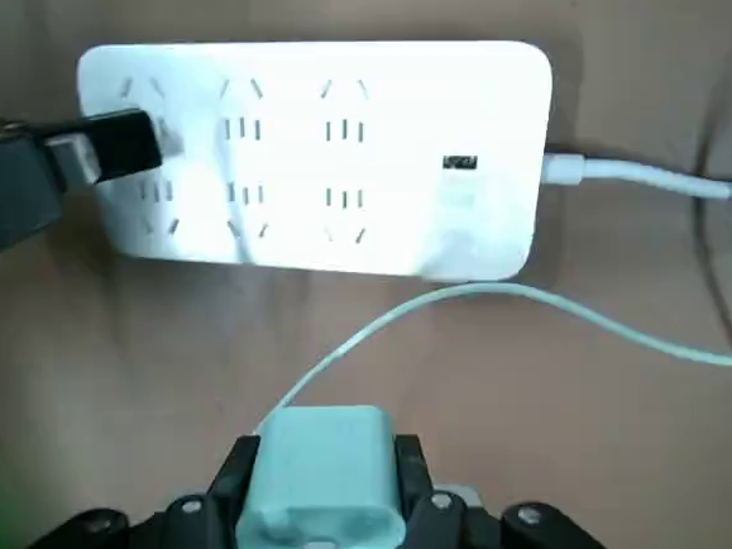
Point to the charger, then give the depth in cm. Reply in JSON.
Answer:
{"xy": [319, 477], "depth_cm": 12.1}

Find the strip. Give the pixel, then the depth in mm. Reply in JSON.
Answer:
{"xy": [393, 94], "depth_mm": 177}

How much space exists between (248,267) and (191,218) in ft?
0.138

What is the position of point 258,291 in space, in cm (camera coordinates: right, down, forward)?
(-5.3, 0.9, 24.3)

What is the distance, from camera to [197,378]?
266mm

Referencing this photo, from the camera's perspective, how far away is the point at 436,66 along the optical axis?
6.80 inches

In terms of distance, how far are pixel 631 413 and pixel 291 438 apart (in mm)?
181

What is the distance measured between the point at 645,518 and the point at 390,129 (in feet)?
0.784

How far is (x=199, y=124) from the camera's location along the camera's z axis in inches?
7.57

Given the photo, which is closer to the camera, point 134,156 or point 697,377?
point 134,156

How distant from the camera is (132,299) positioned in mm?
255

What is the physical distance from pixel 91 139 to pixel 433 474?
0.226 meters

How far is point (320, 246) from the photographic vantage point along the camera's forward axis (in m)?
0.200

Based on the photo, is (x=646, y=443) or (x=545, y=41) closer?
(x=545, y=41)

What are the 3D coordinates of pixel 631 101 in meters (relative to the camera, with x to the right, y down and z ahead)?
(0.104, -0.067, 0.193)

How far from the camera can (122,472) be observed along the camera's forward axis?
297 mm

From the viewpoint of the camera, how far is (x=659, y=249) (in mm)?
210

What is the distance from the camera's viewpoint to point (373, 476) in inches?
4.77

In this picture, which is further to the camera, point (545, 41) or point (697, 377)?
point (697, 377)
